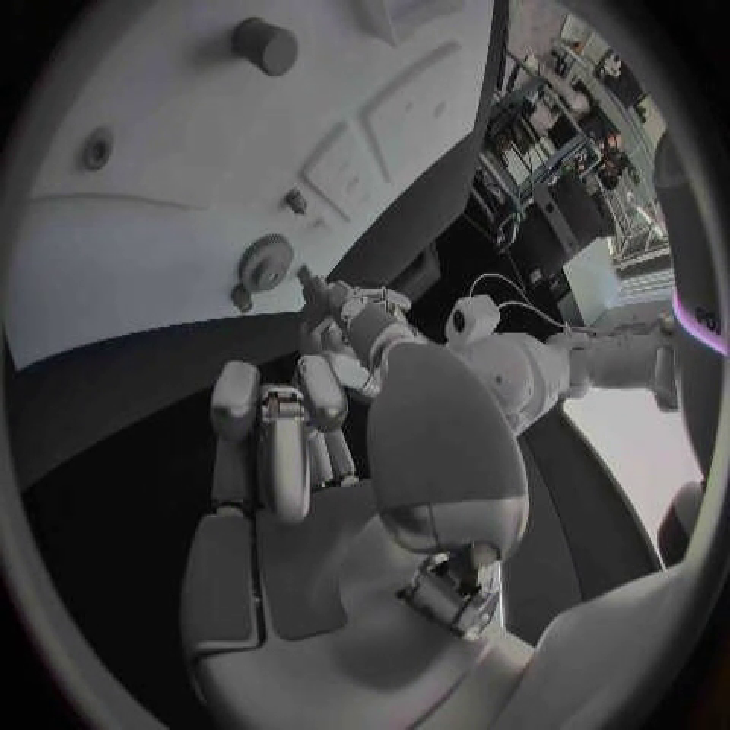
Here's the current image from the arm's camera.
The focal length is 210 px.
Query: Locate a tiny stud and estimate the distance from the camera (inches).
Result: x=292, y=199, 5.8 inches
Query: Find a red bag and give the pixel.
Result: Red bag not found.
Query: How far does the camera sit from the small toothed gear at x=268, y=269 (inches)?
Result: 7.1
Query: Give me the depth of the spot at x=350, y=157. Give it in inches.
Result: 5.8
